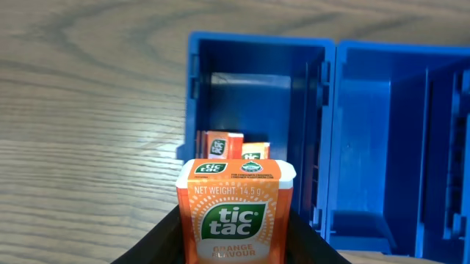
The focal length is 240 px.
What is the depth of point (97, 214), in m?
0.243
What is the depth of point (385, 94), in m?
0.237
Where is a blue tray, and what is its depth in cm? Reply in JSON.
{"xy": [356, 105], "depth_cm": 23.7}
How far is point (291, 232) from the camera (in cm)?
7.2
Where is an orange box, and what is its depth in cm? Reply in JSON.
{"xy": [233, 191], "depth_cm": 7.1}
